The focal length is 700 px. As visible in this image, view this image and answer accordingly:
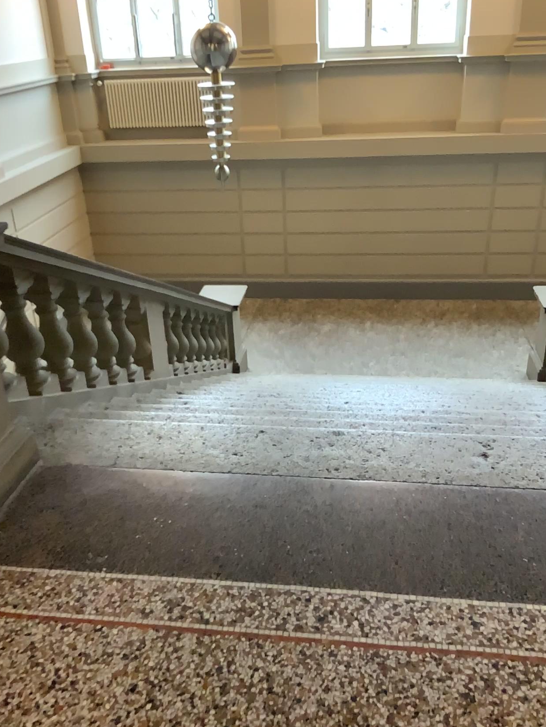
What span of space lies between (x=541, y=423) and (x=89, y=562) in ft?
6.29

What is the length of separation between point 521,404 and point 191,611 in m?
2.02

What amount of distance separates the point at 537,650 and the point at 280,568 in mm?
716

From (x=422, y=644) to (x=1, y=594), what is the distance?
1179mm

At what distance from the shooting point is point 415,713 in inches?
64.3

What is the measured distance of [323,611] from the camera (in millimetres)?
1910

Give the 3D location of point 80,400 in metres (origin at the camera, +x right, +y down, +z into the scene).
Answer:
(-0.89, 0.17, 3.23)

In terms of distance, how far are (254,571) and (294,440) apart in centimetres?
80

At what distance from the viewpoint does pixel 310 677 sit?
5.66 feet

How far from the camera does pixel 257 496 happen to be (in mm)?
2404

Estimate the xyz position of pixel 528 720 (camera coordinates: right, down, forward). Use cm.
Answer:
(58, 81, 161)

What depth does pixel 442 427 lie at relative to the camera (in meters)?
2.95

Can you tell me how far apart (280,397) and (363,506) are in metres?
1.23

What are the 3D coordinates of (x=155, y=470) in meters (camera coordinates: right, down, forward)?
(-0.43, 0.39, 2.57)

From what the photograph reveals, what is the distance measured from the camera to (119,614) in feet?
6.33

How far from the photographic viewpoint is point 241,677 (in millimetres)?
1729

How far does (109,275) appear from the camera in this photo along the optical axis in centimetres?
382

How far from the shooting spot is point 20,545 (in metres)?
2.20
